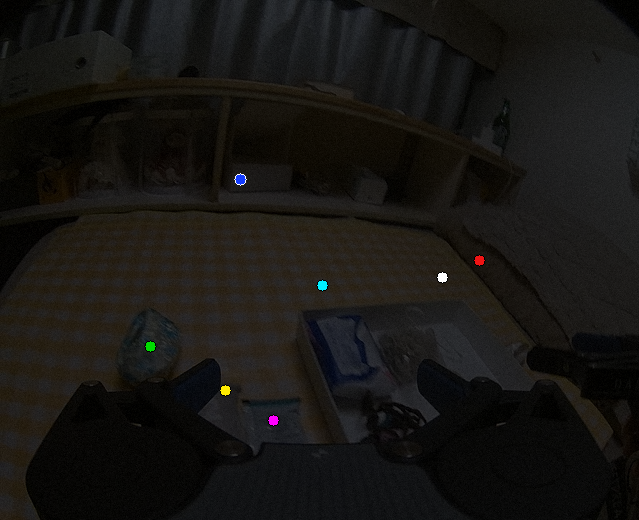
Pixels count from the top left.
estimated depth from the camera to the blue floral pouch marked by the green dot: 11 inches
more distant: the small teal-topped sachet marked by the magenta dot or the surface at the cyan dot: The surface at the cyan dot
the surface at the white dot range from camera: 26 inches
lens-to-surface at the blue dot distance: 27 inches
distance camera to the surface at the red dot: 28 inches
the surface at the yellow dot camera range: 12 inches
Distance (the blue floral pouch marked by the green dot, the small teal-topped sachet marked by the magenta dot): 6 inches
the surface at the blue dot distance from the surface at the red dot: 26 inches
